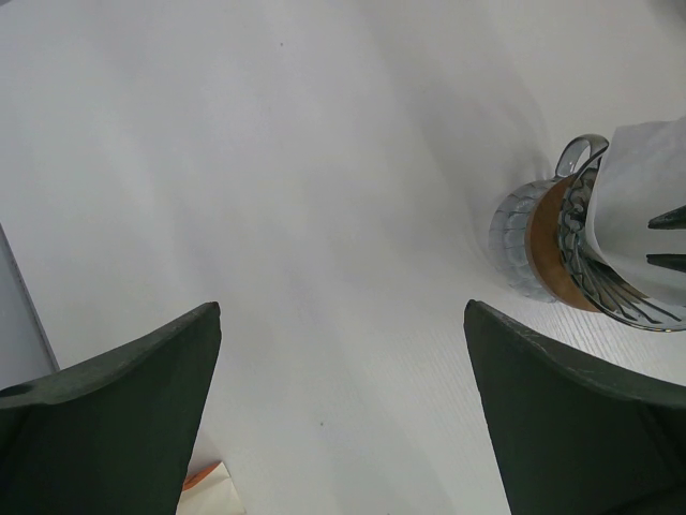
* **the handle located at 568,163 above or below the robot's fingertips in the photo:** above
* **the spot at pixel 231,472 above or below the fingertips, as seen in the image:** below
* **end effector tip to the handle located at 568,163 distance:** 33.0 cm
